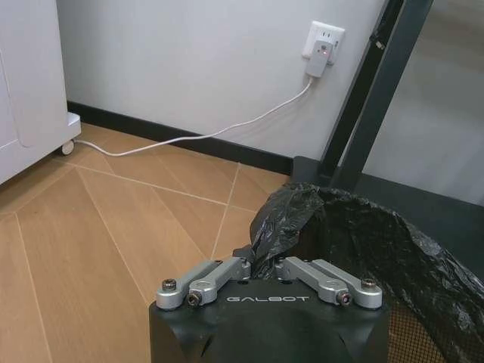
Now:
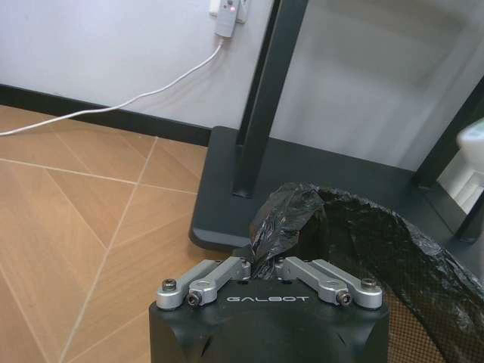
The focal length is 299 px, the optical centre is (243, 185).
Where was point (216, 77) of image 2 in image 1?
[301, 112]
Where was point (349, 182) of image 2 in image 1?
[430, 218]
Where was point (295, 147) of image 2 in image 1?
[372, 179]
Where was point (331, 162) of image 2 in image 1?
[410, 196]
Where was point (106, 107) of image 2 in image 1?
[201, 135]
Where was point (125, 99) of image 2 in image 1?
[219, 129]
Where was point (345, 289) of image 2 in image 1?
moved
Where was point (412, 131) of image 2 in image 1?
out of view
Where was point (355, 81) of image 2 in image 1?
[437, 119]
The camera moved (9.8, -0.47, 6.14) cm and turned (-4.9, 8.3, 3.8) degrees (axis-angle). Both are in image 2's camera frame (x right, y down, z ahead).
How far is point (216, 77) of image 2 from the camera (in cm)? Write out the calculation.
Match in image 1: (301, 112)
Lens distortion: small
With the camera's turn undone = (301, 112) rotated by (4.9, -8.3, -3.8) degrees = (252, 83)
Shift in x = 252 − 216 = 36 px
Pixels from centre = 252 − 243 = 9 px
Depth = (focal length × move right − pixels from centre × move ahead) ÷ shift = (299 × 9.8 − 9 × 6.14) ÷ 36 = (2930.2 − 55.26) ÷ 36 = 2874.94 ÷ 36 = 79.9 cm
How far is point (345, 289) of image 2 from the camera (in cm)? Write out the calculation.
Match in image 1: it moved, so can't triangulate
Estimated depth ≈ 14.2 cm
